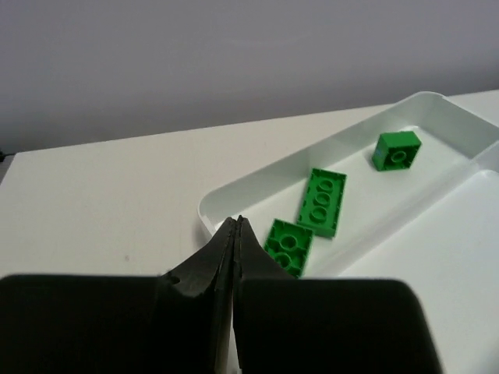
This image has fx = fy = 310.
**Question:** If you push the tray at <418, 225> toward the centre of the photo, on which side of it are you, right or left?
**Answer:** Right

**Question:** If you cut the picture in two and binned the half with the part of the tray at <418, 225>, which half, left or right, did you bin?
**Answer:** Right

